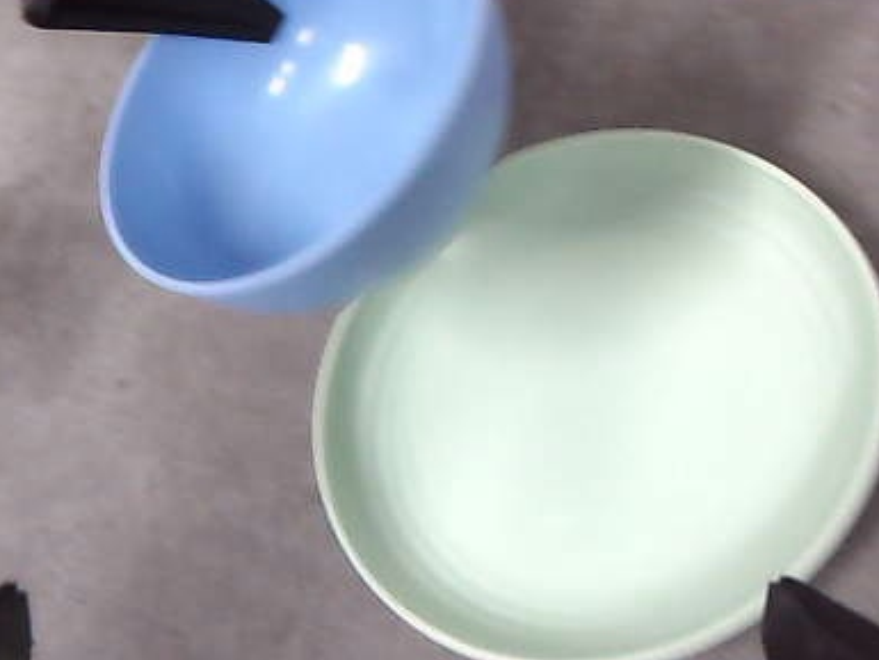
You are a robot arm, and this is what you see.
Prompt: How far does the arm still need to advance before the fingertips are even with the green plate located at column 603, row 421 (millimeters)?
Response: 230 millimeters.

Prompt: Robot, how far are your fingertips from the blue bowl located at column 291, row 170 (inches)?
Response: 10.8 inches.

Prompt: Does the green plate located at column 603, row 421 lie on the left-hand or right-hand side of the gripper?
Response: Right.

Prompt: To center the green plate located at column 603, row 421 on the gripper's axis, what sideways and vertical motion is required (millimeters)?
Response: Right: 73 millimeters, down: 78 millimeters.

